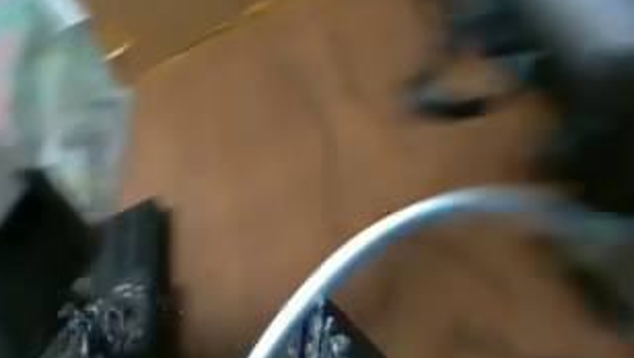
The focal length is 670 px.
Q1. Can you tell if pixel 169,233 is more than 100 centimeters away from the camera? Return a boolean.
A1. false

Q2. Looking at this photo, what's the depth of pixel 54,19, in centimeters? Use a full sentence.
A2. Measured from the camera, pixel 54,19 is 83.2 centimeters away.

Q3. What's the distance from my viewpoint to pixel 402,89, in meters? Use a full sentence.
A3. Relative to the camera, pixel 402,89 sits at a depth of 0.575 meters.

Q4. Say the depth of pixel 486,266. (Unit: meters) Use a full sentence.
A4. The camera sees pixel 486,266 at a depth of 0.395 meters.

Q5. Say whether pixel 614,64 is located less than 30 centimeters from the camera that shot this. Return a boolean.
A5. true

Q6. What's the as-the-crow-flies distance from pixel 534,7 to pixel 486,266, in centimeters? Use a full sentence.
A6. A straight line from pixel 534,7 to pixel 486,266 would be 27.3 centimeters long.

